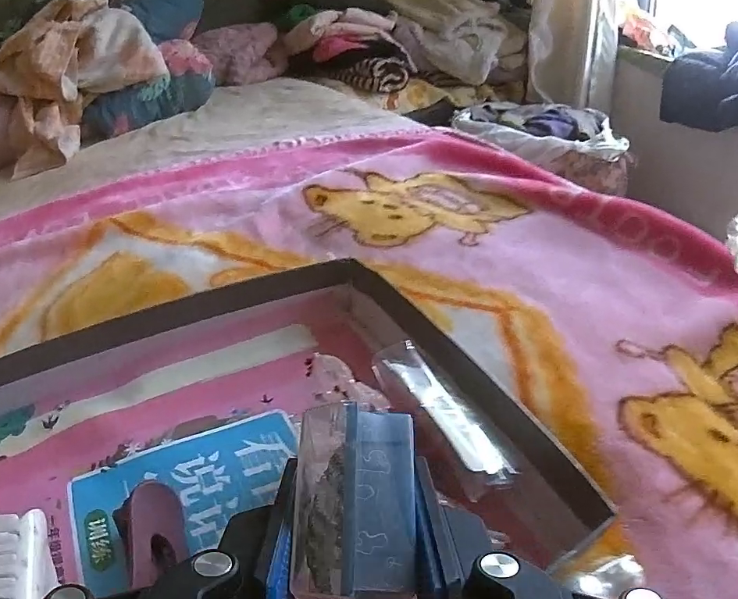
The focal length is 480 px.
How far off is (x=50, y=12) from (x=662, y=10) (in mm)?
2445

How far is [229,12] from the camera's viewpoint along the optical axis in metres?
1.561

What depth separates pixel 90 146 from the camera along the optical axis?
2.797 ft

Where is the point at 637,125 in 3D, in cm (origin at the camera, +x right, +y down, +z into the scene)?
(97.7, -66.4, 148.6)

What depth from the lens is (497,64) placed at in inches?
60.61

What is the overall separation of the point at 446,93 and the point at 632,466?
61.42 inches

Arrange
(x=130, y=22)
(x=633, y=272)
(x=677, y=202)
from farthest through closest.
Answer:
(x=677, y=202) > (x=130, y=22) > (x=633, y=272)

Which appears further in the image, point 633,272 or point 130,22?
point 130,22

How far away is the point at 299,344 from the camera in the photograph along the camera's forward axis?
292mm

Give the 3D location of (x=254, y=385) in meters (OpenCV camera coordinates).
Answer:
(-0.064, 0.047, 0.261)

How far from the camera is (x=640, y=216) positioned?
438 millimetres

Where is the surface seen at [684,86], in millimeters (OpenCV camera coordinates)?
(1064, -760, 1261)

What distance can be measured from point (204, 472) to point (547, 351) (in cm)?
21.3

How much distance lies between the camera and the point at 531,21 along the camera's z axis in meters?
1.503

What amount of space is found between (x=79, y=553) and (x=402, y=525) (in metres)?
0.169

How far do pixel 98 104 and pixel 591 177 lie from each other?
49.42 inches

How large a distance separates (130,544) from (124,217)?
39.4 centimetres

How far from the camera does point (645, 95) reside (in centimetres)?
143.2

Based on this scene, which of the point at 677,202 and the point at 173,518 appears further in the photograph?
the point at 677,202

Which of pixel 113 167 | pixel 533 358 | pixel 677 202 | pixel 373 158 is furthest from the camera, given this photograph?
pixel 677 202

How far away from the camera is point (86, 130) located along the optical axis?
0.881 m

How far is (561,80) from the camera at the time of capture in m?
1.566

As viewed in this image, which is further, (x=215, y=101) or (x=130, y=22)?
(x=215, y=101)
